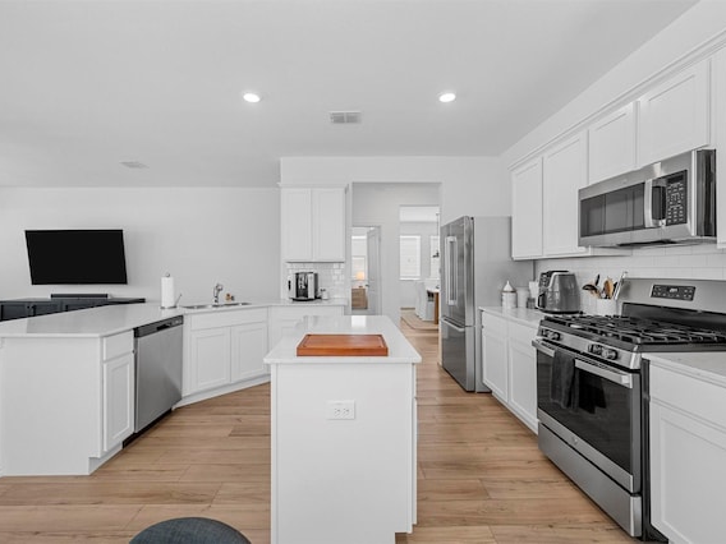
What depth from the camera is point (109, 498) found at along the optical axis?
7.54ft

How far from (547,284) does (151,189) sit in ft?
19.5

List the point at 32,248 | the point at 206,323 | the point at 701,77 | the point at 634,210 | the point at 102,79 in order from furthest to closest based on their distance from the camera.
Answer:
the point at 32,248
the point at 206,323
the point at 102,79
the point at 634,210
the point at 701,77

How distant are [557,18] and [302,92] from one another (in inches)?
70.0

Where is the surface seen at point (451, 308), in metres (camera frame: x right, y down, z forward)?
(0.98, 0.40, 4.71)

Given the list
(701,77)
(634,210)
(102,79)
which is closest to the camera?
(701,77)

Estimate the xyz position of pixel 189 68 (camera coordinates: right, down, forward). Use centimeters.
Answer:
(-118, -138, 283)

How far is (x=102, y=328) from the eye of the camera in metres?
2.72

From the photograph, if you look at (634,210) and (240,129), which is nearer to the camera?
(634,210)

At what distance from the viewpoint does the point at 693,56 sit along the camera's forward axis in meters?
2.02

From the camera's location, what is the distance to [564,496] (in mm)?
2336

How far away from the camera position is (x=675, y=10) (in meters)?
2.31

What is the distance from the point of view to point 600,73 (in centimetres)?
303

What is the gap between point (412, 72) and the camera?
9.63 ft

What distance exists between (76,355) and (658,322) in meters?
3.50

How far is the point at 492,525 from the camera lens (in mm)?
2070

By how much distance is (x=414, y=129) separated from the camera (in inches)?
161

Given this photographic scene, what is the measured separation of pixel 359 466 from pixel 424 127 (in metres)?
3.21

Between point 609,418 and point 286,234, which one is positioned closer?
point 609,418

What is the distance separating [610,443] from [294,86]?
2.99 meters

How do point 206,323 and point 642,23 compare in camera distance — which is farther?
point 206,323

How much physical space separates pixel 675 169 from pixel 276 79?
250 centimetres

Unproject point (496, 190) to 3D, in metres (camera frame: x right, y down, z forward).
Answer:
(1.62, -0.99, 5.18)
